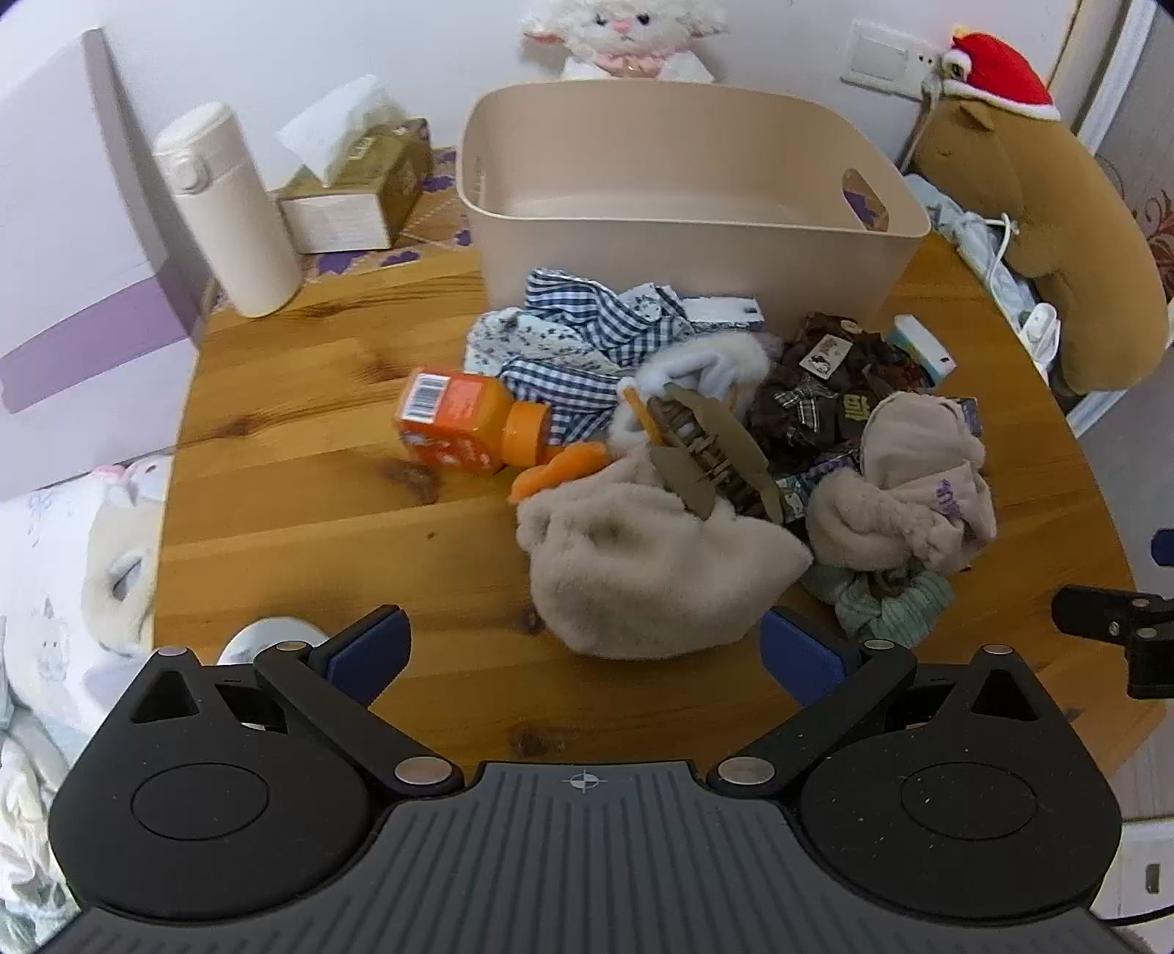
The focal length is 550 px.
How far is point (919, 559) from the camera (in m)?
0.235
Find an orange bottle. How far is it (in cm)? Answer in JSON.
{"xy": [458, 419], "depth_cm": 26.8}
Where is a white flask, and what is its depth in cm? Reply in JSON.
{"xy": [230, 213], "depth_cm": 28.3}
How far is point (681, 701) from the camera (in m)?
0.253
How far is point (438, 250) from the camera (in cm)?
40.4
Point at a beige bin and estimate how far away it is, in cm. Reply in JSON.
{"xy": [621, 183], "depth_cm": 41.8}
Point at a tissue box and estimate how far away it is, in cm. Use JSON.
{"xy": [365, 210], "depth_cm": 36.6}
